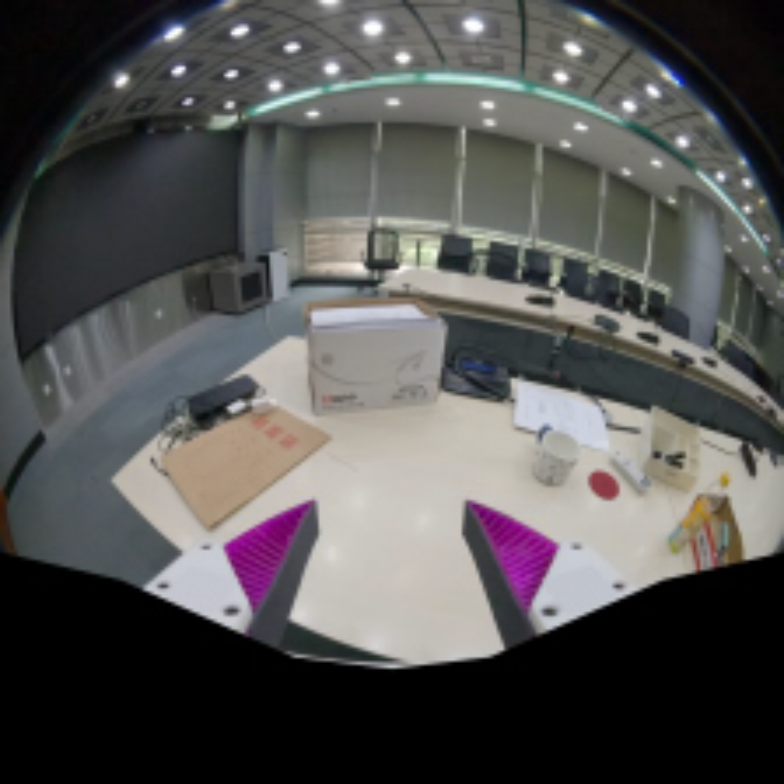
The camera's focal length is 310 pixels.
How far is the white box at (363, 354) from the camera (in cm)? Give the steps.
Physical span: about 30.5 cm
Edges: (310, 360), (442, 346)
Span in the image = sqrt((442 - 310)^2 + (360 - 346)^2) = 133 px
Depth = focal length * physical span / span in the image = 310 * 30.5 / 133 = 71.1 cm
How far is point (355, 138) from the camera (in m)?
3.847
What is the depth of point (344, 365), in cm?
67.4
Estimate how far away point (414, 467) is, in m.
0.607
